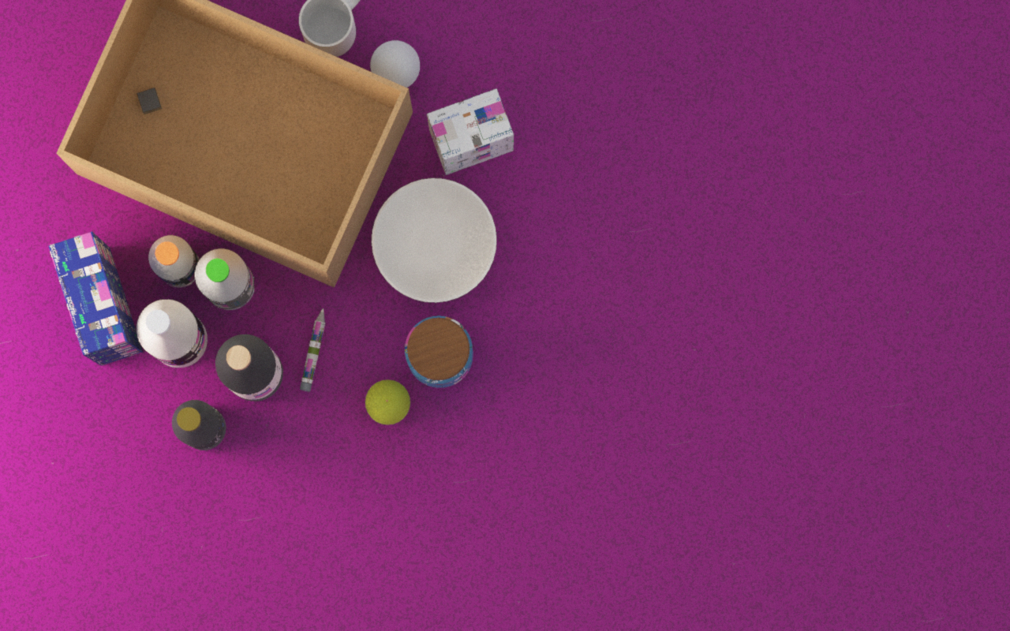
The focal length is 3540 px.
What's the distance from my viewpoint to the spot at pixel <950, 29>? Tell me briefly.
Around 4.79 metres.
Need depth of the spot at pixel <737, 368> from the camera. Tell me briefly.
Looks like 4.76 metres.
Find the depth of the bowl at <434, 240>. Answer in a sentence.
It's roughly 4.77 metres from the lens.
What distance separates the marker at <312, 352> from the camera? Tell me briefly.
Roughly 4.74 metres from the viewpoint.
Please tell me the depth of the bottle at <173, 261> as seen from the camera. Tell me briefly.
Approximately 4.59 metres.
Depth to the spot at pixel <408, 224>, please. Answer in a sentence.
It's about 4.77 metres away.
